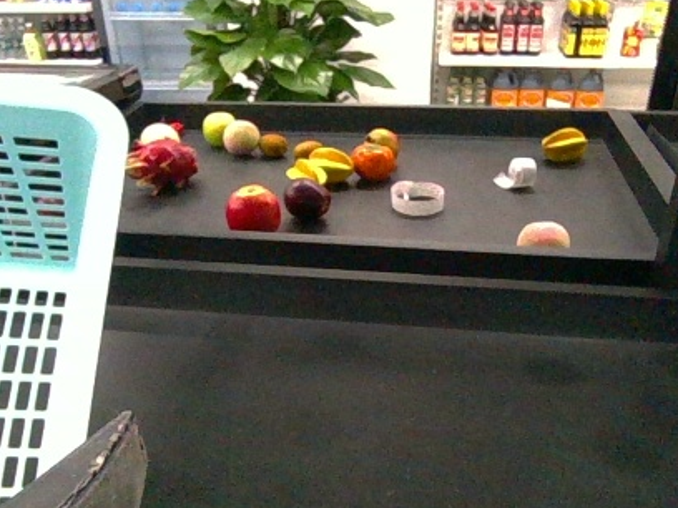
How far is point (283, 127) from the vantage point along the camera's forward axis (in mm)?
1615

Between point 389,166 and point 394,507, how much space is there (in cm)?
81.1

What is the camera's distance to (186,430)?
2.342 ft

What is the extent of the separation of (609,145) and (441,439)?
3.215ft

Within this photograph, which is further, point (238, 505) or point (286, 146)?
point (286, 146)

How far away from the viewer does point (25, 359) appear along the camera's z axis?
19.07 inches

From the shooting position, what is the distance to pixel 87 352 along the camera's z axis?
0.31 m

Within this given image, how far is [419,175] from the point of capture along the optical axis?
133.6 centimetres

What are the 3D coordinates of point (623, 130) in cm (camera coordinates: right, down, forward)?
(59.4, -25.8, 138.0)

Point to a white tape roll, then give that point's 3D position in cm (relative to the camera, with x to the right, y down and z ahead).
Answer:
(417, 198), at (14.4, -10.1, 121.3)

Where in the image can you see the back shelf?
[595, 216]

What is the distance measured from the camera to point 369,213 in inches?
46.57

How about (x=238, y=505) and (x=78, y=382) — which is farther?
(x=238, y=505)

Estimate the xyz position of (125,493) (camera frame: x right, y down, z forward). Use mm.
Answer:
(-29, 33, 90)

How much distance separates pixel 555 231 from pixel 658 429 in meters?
0.38

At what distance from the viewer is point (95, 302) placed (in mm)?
316

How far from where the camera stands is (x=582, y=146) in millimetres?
1366

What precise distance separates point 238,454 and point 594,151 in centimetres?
109.4

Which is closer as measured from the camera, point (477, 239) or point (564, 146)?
point (477, 239)
